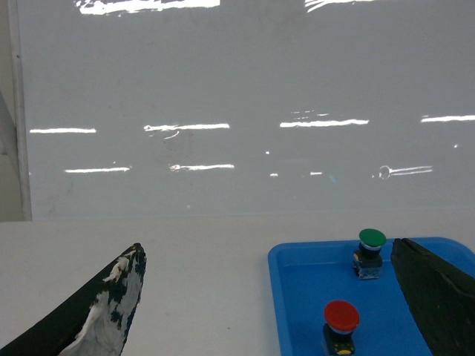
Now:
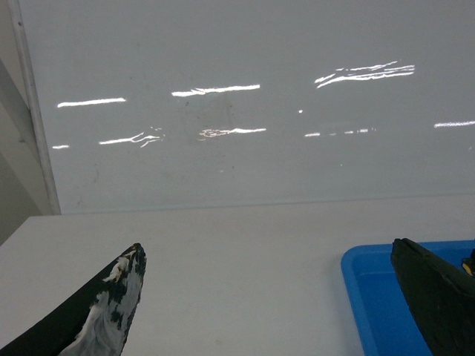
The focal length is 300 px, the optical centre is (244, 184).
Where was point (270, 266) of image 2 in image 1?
[214, 261]
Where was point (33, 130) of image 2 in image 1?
[15, 144]
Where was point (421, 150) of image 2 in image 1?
[339, 177]
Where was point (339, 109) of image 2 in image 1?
[277, 142]
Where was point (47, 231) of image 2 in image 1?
[18, 234]
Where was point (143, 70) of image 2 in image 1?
[121, 102]
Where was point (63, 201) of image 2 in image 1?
[36, 208]
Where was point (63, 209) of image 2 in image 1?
[34, 216]
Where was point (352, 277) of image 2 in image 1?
[273, 264]
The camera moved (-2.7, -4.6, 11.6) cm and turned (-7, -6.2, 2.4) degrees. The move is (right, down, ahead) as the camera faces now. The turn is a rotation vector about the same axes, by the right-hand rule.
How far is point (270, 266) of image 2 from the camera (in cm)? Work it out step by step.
In image 1: (214, 261)
Lens distortion: small
Corrected for the turn = (214, 261) rotated by (7, 6.2, -2.4) degrees = (249, 223)
Disparity in y = 223 − 266 = -43 px
Pixels from centre = 223 − 184 = 39 px
Depth = (focal length × move down − pixels from centre × move ahead) / disparity = (300 × (-4.6) − 39 × 11.6) / (-43) = (-1380 − 452.4) / (-43) = -1832.4 / (-43) = 42.6 cm
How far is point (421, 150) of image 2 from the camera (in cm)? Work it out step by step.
In image 1: (339, 177)
Lens distortion: small
Corrected for the turn = (339, 177) rotated by (7, 6.2, -2.4) degrees = (376, 134)
Disparity in x = 376 − 421 = -45 px
Pixels from centre = 376 − 244 = 132 px
Depth = (focal length × move right − pixels from centre × move ahead) / disparity = (300 × (-2.7) − 132 × 11.6) / (-45) = (-810 − 1531.2) / (-45) = -2341.2 / (-45) = 52.0 cm
